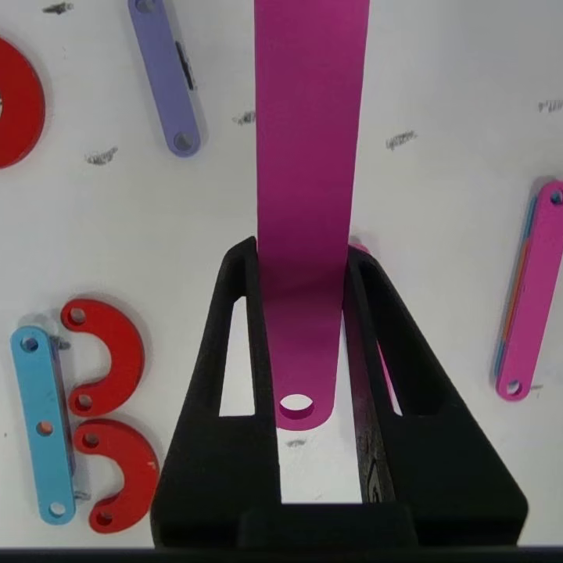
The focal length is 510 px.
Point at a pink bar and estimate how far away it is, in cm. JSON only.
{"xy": [540, 256], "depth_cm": 28.5}
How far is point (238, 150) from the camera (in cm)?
27.8
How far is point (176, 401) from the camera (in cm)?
29.7
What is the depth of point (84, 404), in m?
0.293
